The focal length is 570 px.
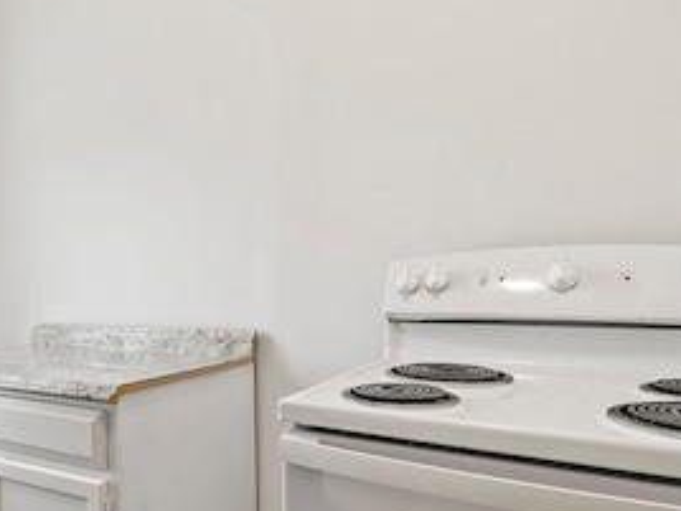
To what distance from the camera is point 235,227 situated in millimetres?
1694

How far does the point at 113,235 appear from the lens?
1.86 metres

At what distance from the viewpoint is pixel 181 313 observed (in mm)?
1741

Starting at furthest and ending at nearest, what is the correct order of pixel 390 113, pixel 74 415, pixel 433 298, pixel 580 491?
pixel 390 113
pixel 433 298
pixel 74 415
pixel 580 491

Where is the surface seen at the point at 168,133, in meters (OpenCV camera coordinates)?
(-0.57, -0.38, 1.80)

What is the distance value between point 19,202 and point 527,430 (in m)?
2.04

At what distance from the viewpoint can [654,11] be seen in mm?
1416

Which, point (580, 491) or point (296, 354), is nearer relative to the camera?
point (580, 491)

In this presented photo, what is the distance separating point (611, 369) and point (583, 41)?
74 cm

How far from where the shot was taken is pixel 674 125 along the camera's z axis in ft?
4.55

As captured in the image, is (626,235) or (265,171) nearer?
(626,235)

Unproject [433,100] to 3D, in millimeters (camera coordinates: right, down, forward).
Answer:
(201, -375, 1556)

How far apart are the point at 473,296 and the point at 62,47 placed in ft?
5.61

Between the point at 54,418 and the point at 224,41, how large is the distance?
3.96ft

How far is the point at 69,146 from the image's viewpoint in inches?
77.1

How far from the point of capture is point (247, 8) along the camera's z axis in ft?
5.71

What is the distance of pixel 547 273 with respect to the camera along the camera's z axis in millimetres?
1264

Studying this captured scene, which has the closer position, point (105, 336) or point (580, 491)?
point (580, 491)

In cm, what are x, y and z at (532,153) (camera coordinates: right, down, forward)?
(41, -22, 147)

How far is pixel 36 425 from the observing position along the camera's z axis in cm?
114

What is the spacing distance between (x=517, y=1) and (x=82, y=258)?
59.1 inches

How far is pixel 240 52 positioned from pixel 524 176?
2.89 feet

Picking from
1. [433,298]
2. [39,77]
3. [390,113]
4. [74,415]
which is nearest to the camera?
[74,415]
